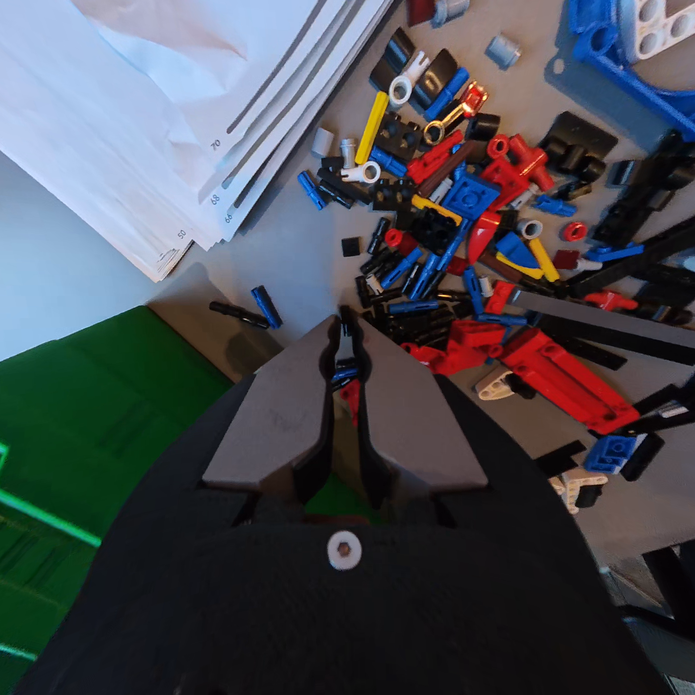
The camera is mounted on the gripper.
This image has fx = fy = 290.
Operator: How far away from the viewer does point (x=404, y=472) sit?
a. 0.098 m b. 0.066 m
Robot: b
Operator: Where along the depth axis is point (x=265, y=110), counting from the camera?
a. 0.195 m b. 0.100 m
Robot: b
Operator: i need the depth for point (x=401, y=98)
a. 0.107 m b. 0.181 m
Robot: a
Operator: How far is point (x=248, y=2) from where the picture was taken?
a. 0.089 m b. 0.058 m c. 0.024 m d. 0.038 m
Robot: a
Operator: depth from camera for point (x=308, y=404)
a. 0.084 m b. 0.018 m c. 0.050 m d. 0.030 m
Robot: a
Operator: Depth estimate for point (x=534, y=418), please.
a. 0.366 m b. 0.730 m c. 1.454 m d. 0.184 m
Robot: d
